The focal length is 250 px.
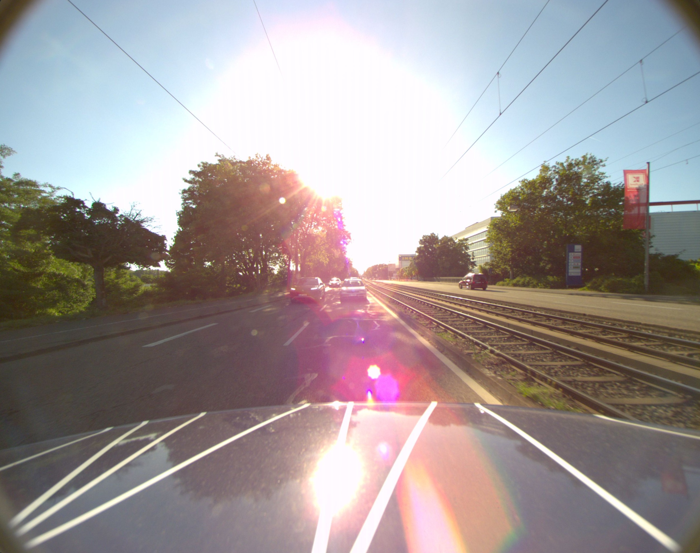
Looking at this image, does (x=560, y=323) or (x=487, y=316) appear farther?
(x=487, y=316)

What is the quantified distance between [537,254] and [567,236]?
3.59 meters

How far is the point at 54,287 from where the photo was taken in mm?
20117

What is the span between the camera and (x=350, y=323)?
8834mm

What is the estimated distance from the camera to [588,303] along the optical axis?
597 inches

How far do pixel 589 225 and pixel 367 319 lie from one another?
92.2ft

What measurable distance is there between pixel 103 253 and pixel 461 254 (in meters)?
70.1

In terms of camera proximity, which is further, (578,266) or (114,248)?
(578,266)

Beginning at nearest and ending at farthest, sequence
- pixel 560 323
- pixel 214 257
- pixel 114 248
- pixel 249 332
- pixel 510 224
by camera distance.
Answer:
pixel 249 332
pixel 560 323
pixel 114 248
pixel 214 257
pixel 510 224

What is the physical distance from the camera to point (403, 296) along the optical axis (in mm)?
20924

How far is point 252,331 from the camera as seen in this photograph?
789 centimetres

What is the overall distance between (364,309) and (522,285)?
28.2m

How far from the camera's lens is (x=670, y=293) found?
18121 millimetres

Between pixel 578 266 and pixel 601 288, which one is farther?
pixel 578 266

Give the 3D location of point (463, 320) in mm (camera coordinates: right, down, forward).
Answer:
(4223, 1546, 9293)

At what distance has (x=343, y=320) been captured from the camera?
9.52 meters

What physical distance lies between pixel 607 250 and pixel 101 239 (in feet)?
136

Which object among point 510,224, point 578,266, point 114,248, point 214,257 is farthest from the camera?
point 510,224

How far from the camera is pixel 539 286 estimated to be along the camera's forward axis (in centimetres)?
2846

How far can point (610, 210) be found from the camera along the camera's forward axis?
23.7 metres

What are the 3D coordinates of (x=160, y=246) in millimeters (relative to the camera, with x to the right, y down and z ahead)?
(-9808, -1677, 12636)

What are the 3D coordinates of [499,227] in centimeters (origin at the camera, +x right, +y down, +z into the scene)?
(1763, -618, 2920)

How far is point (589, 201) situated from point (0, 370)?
42.6m
